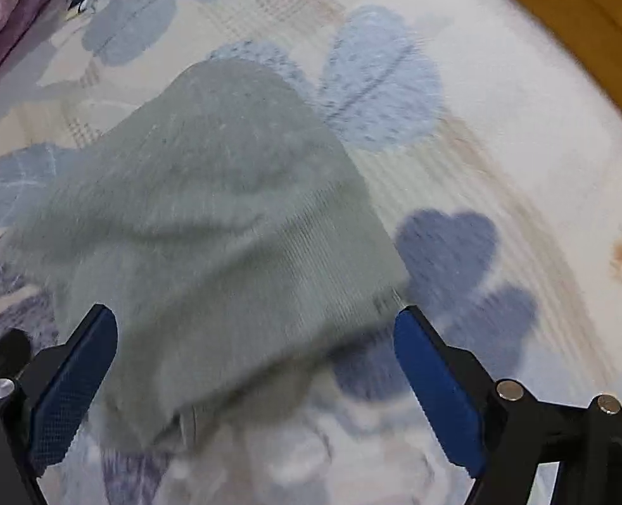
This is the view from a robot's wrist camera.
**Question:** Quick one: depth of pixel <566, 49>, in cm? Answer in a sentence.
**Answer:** Along the camera's viewing axis, pixel <566, 49> is 25.9 centimetres out.

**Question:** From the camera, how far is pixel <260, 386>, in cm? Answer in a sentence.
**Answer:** Relative to the camera, pixel <260, 386> sits at a depth of 23.2 centimetres.

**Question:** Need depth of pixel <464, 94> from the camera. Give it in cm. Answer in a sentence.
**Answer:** Looking through the camera, pixel <464, 94> is about 26.2 centimetres away.

